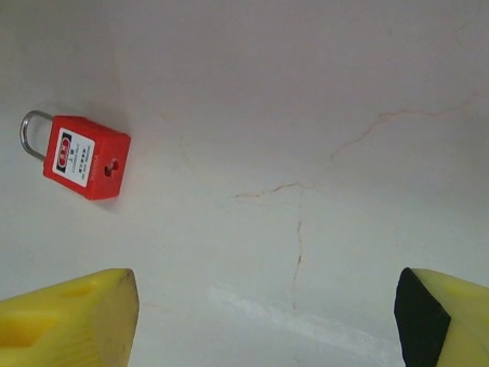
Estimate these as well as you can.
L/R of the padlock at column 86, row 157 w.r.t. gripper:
left
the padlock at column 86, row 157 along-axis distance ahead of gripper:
137 mm
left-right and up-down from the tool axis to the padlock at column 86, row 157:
left: 101 mm / down: 44 mm
